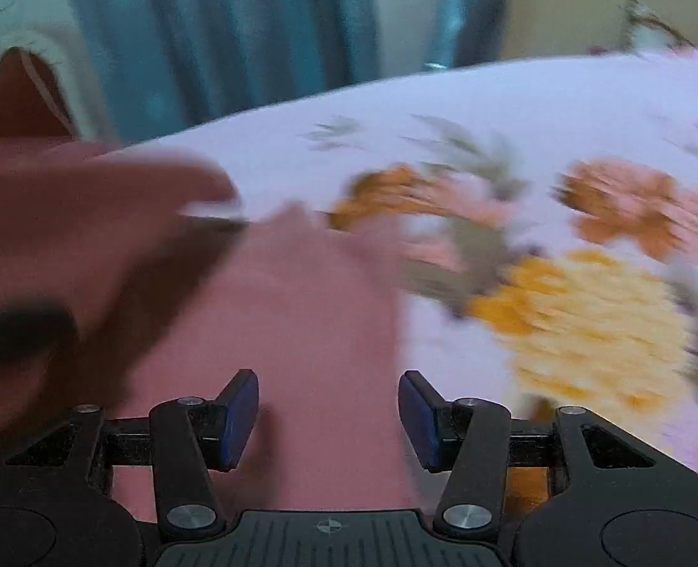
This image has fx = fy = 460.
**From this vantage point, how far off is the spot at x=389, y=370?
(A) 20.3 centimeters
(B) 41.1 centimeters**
(A)

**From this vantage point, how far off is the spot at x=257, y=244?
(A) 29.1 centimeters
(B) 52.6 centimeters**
(A)

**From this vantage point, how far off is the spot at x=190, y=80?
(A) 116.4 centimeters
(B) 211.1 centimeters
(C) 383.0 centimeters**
(A)

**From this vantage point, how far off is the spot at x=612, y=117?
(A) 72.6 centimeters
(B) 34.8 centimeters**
(B)

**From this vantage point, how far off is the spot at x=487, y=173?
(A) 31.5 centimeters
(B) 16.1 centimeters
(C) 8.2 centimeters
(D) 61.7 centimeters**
(A)

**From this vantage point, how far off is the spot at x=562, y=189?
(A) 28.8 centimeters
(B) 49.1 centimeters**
(A)

